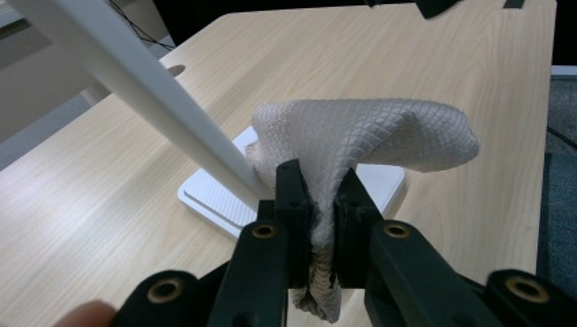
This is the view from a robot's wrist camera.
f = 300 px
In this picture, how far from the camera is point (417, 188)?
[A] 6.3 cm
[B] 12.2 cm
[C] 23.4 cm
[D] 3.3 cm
[C]
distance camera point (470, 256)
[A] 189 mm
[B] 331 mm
[A]
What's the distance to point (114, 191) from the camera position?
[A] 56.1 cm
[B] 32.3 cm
[B]
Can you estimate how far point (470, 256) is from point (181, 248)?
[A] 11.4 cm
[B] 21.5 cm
[B]
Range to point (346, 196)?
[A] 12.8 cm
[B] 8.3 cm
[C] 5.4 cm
[B]
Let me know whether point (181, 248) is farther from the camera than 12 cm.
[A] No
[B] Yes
[B]
